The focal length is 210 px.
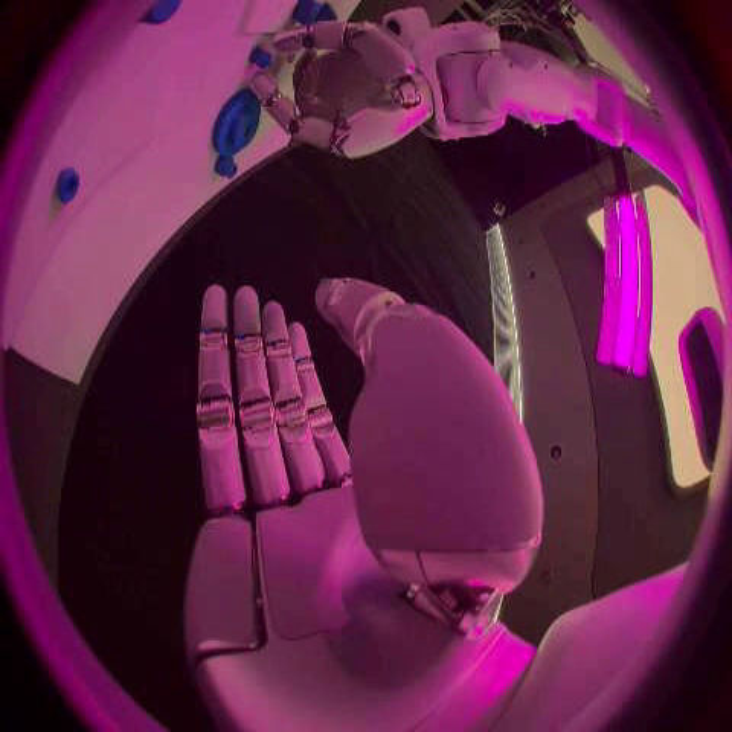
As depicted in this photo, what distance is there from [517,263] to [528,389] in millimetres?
1190

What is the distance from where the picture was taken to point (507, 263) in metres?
1.94

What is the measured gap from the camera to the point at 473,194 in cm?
196.5

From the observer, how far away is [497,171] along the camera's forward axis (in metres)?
1.64

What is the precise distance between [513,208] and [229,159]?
3.06 metres

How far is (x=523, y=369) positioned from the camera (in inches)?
60.73

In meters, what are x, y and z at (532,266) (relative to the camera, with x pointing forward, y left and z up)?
(1.633, -1.825, 0.841)

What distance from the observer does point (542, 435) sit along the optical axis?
125.1 centimetres

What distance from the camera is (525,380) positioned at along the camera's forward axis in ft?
4.95

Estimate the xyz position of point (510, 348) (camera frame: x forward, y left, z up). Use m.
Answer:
(1.711, -1.468, 0.130)

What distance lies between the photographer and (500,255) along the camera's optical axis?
203.6 centimetres

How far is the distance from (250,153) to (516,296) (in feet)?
7.93

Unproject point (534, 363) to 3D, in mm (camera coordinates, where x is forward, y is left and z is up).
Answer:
(1466, -1566, 8)

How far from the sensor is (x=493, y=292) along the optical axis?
6.661 feet

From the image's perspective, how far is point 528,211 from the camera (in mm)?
1735
